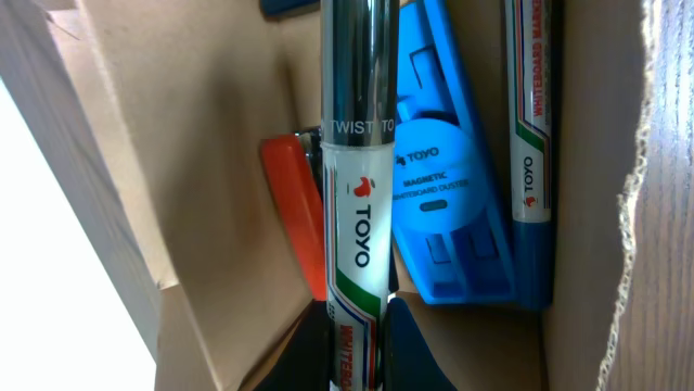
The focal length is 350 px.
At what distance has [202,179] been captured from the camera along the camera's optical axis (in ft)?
0.478

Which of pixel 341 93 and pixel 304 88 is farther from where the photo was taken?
pixel 304 88

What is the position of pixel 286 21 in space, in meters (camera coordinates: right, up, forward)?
(-0.033, 0.091, 0.183)

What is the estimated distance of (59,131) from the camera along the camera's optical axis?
1.019ft

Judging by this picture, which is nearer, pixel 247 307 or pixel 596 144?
pixel 596 144

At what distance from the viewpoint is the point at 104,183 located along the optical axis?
0.311m

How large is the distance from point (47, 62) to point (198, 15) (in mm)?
234

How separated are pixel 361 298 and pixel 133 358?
43.0 centimetres

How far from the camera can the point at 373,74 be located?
6.6cm

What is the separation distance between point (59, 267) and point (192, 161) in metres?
0.310

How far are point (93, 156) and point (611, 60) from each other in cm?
36.0

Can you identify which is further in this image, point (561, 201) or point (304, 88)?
point (304, 88)

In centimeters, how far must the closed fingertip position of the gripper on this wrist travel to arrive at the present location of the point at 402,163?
8.2

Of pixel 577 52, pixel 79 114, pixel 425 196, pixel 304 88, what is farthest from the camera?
pixel 79 114

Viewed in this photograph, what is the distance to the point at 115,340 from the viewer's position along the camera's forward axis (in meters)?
0.378

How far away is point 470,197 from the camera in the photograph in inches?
5.96

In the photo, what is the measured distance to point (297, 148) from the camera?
16.7 cm

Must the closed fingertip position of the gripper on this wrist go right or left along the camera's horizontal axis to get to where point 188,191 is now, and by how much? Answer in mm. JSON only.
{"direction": "left", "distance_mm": 64}

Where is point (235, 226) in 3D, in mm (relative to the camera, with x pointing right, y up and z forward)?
(-53, -14, 163)

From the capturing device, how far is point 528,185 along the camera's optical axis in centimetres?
14.1

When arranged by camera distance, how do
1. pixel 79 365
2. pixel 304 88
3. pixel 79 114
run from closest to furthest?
pixel 304 88 < pixel 79 114 < pixel 79 365

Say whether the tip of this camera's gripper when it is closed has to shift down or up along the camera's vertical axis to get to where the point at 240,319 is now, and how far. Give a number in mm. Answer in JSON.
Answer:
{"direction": "down", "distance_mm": 25}

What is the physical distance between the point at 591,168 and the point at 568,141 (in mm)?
35

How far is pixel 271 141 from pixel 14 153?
31.1cm

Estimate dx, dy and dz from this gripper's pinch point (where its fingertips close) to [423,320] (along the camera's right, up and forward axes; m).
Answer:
(0.041, -0.034, 0.095)

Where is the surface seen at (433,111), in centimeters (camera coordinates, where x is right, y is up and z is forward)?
(3.5, 3.6, 14.8)

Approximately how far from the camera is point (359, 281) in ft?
0.254
